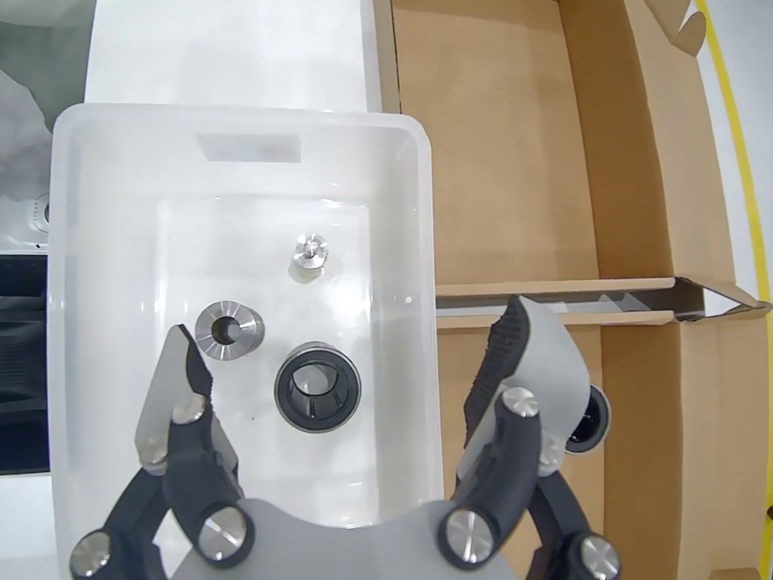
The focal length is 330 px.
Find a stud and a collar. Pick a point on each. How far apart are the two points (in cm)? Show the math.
Stud: at (309, 248), depth ≈ 22.0 cm
Collar: at (229, 328), depth ≈ 21.6 cm
Gap across the image ≈ 7.4 cm
Depth gap = 22.0 - 21.6 = 0.4 cm
Straight-line distance = √(gap across the image² + depth gap²) = √(7.4² + 0.4²) = 7.4 cm
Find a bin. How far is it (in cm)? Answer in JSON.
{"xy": [244, 115], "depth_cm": 17.5}
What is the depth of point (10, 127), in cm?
71.0
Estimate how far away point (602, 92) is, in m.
0.285
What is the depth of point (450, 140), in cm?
28.9
